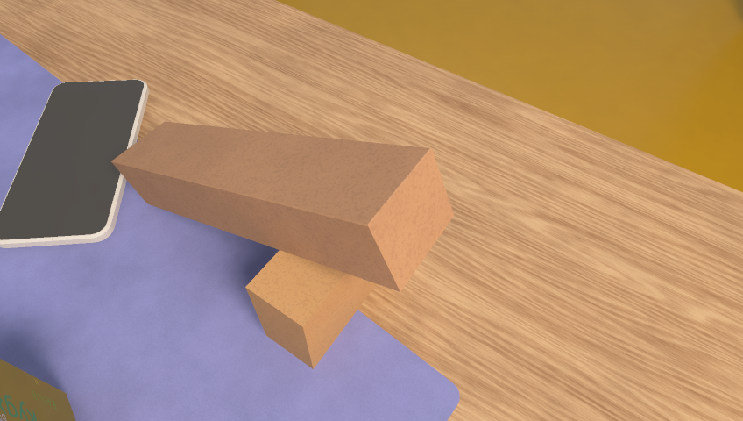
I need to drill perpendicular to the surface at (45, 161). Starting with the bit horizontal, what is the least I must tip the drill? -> roughly 90 degrees
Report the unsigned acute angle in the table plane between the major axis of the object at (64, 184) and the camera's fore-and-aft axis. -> roughly 8 degrees
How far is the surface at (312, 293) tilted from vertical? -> roughly 90 degrees
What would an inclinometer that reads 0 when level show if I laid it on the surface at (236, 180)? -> roughly 26 degrees
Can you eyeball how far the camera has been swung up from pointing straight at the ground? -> roughly 35 degrees
